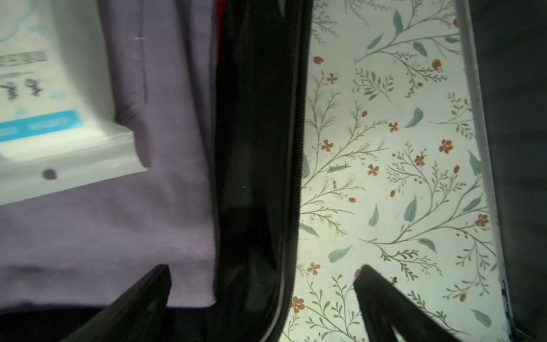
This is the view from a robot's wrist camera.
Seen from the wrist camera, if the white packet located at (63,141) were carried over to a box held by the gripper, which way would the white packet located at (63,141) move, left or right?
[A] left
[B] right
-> [B] right
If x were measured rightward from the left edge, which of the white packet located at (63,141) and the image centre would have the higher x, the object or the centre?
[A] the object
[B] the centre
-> [B] the centre
